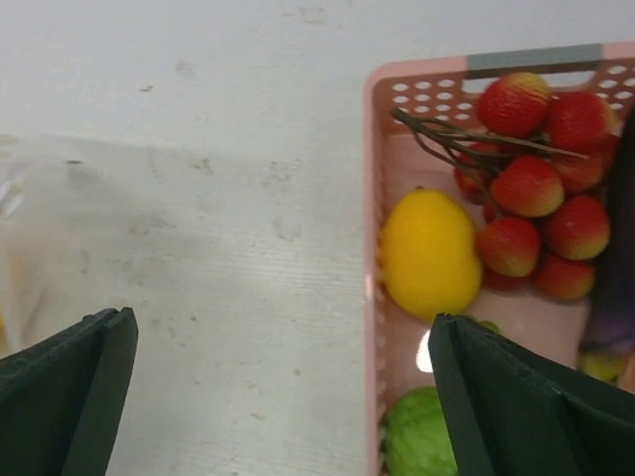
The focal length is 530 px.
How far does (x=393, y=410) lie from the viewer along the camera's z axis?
1.068ft

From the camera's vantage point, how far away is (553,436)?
0.271ft

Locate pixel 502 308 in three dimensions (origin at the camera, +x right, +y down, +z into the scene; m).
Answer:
(0.133, 0.051, 0.382)

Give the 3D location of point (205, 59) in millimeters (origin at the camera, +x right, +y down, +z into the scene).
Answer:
(-100, -158, 466)

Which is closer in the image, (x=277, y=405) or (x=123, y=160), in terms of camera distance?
(x=277, y=405)

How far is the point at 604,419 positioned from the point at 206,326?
14.49 inches

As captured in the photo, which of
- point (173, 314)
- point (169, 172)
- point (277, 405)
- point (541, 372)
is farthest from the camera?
point (169, 172)

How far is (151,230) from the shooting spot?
17.29 inches

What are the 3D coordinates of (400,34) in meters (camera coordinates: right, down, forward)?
(0.068, -0.168, 0.441)

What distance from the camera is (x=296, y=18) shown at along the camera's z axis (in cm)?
46.0

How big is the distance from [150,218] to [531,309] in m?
0.309

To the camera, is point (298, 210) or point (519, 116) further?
point (298, 210)

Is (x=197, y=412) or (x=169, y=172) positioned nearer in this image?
(x=197, y=412)

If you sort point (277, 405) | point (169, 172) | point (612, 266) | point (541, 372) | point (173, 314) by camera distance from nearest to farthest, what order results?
point (541, 372) < point (612, 266) < point (277, 405) < point (173, 314) < point (169, 172)

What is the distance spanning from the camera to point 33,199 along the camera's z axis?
46.3cm

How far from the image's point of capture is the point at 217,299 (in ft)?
1.371

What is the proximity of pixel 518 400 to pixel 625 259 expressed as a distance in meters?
0.280

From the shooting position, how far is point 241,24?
467 mm

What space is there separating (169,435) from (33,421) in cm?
34.3

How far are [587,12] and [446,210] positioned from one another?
0.705 ft

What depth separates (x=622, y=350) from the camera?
33.3cm

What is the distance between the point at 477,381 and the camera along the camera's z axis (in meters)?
0.115

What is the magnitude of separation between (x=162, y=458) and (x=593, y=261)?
0.343 meters
